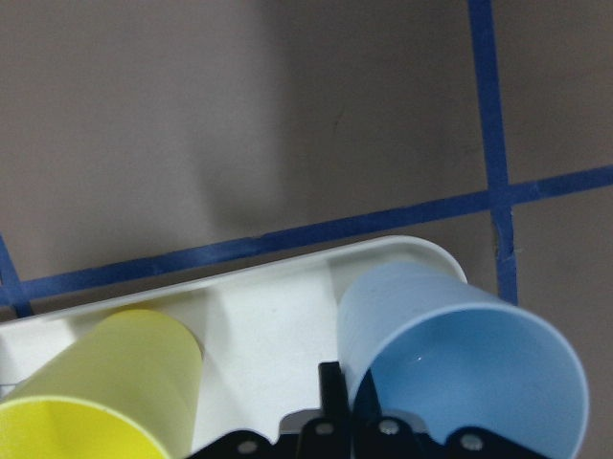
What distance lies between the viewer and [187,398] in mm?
182

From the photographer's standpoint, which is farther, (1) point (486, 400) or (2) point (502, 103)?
(2) point (502, 103)

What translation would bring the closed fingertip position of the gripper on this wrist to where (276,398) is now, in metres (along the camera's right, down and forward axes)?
(-0.030, 0.032, 0.076)

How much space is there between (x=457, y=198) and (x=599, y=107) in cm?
7.5

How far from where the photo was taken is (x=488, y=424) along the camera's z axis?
0.167m

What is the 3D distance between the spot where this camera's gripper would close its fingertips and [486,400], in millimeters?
59

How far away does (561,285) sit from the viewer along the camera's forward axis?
0.227 meters

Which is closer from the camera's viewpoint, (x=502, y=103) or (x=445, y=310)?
(x=445, y=310)

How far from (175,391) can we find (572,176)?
202 millimetres

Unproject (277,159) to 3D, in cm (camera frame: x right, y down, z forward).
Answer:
(-1.5, -3.3, 20.4)

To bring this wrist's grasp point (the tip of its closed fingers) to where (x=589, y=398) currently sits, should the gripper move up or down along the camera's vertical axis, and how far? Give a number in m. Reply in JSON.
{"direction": "down", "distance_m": 0.036}

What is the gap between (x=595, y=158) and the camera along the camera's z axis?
209 millimetres

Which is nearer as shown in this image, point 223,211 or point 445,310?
point 445,310

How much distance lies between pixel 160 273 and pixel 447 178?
0.145m

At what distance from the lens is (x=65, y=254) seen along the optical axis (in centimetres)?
21.3

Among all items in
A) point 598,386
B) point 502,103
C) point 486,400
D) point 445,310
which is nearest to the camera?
point 445,310

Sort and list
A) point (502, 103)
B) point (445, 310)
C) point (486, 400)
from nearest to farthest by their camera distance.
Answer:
point (445, 310) < point (486, 400) < point (502, 103)

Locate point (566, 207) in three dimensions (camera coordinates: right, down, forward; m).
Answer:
(0.125, -0.012, 0.215)

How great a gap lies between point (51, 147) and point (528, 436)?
8.90 inches

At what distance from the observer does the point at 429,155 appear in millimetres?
206

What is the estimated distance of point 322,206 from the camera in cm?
21.1

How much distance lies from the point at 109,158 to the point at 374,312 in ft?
0.447

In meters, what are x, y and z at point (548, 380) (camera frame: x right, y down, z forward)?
(0.083, 0.052, 0.155)

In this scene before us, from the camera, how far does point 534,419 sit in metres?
0.156

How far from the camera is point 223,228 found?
21.2cm

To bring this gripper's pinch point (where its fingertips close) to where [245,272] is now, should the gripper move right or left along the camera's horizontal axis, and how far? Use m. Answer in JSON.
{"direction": "left", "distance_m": 0.043}

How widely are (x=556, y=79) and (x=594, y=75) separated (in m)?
0.017
